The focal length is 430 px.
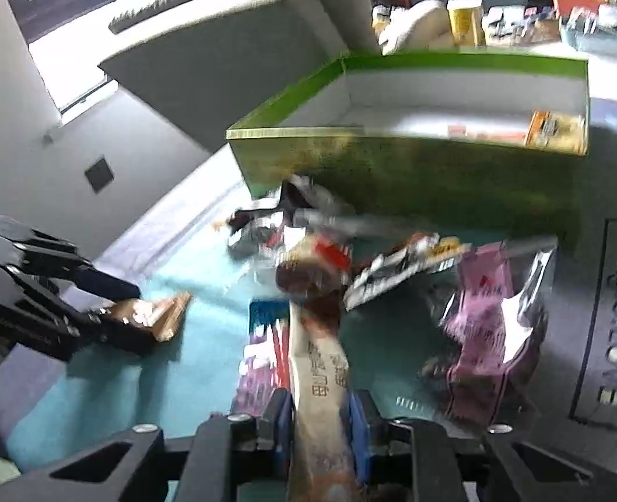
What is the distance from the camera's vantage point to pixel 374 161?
0.953 ft

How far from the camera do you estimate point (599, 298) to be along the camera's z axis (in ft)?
0.672

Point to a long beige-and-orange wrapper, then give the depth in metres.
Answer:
[322, 403], 0.132 metres

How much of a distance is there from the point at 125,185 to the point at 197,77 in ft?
2.033

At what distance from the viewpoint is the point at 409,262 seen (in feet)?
0.708

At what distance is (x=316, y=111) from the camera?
1.485ft

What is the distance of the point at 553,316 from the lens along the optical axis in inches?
8.16

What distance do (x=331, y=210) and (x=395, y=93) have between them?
248mm

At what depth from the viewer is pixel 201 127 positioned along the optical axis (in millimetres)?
1073

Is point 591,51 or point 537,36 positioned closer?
point 591,51

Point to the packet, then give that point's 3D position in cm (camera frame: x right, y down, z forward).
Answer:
[154,315], at (-10.9, 4.4, 28.9)

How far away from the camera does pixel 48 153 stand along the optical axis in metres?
1.080

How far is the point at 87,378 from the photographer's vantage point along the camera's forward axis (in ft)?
0.897

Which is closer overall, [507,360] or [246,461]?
[246,461]

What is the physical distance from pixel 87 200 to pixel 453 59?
116.3 cm

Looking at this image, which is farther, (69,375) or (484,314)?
(69,375)

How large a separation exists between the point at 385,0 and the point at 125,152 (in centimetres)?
186.6

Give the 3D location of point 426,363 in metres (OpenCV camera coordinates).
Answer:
(0.055, 0.052, 0.191)

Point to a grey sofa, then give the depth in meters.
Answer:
(223, 46), 0.738 meters

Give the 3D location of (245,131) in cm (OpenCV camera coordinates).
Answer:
(-5.5, -10.6, 37.1)
